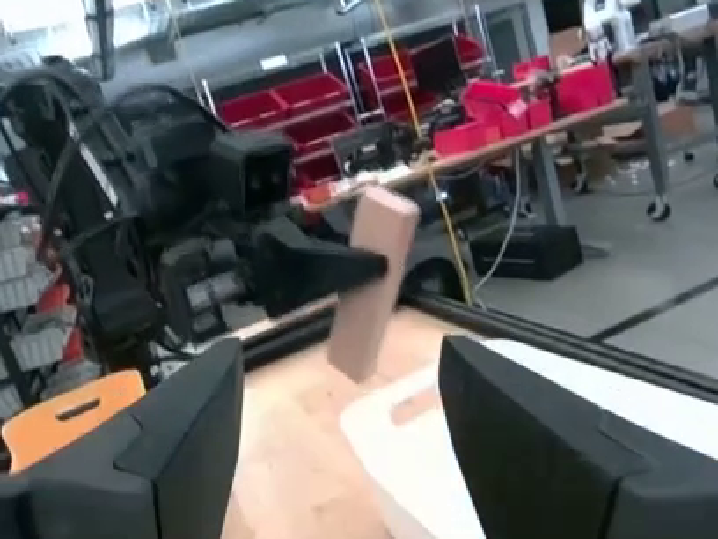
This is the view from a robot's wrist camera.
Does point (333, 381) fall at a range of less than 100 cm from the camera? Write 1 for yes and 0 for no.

1

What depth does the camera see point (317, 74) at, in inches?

Approx. 173.2 in

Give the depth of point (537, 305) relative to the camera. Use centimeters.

Approx. 272.9 cm

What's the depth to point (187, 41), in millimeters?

Approx. 4409 mm

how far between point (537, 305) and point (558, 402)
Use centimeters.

Approx. 276.3 cm

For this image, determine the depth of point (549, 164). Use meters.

Approx. 3.313 m

